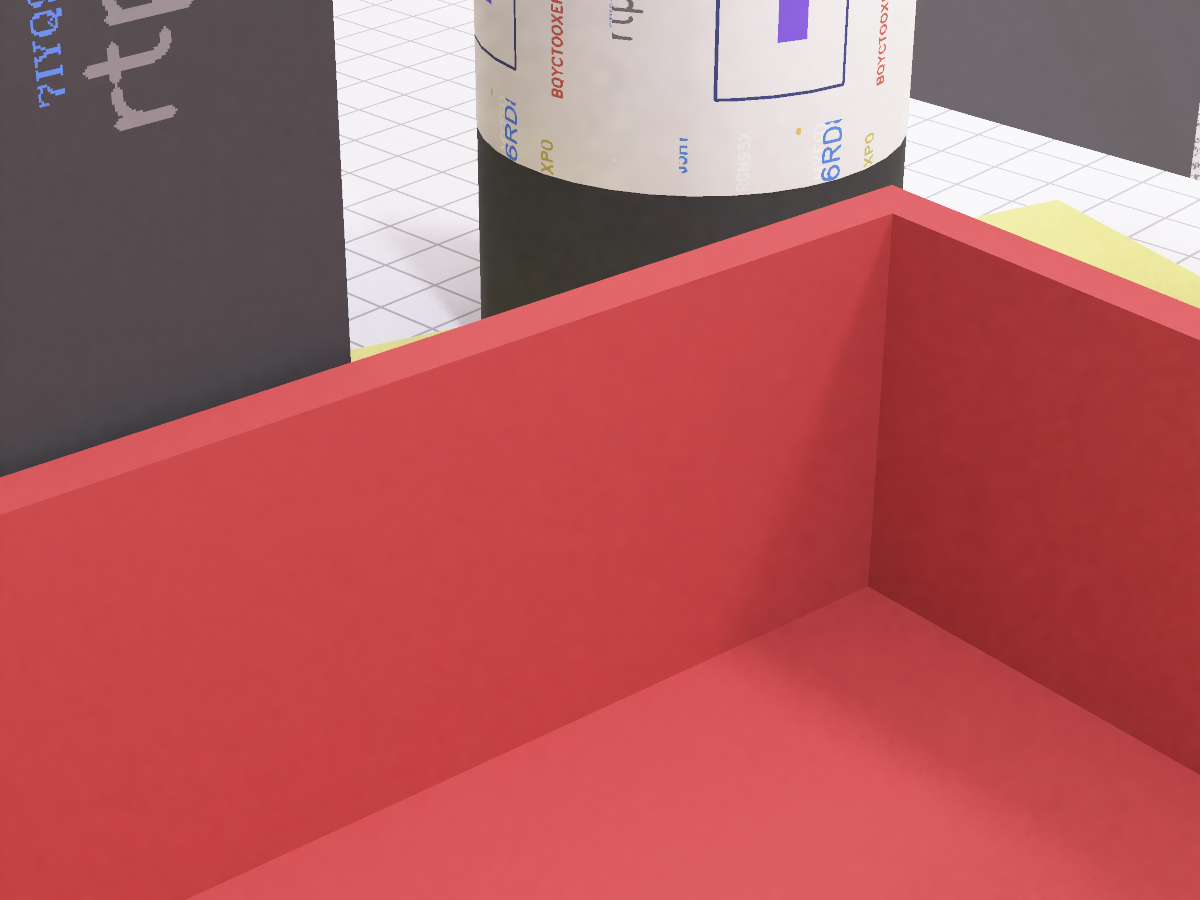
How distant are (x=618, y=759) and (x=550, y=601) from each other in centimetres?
2.3

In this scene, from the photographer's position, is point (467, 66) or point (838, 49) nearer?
point (838, 49)

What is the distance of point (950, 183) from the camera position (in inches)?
19.93

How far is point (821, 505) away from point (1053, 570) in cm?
3.5

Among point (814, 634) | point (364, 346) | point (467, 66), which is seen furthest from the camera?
point (467, 66)

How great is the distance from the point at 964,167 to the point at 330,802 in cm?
26.9

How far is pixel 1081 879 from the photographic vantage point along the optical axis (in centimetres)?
28.8

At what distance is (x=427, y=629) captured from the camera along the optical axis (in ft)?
0.963

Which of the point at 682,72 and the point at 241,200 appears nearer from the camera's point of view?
the point at 241,200

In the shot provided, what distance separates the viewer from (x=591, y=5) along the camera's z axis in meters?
0.375

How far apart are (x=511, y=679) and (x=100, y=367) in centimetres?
7.3

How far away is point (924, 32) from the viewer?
3.469m

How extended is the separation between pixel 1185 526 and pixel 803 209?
0.114 meters

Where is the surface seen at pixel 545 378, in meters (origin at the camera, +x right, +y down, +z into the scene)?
(-0.007, -0.009, 0.291)

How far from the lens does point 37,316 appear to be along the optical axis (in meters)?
0.255

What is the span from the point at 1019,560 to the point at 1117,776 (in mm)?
33

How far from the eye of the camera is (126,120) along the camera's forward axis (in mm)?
254

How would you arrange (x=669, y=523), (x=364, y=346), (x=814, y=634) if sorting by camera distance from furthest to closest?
(x=364, y=346) > (x=814, y=634) > (x=669, y=523)

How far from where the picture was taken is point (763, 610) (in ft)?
1.100

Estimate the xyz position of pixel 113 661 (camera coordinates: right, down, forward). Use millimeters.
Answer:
(-54, 24, 264)

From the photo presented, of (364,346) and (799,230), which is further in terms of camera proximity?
(364,346)

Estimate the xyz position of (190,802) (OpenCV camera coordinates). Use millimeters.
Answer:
(-48, 41, 279)

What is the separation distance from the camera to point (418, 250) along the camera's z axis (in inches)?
18.62
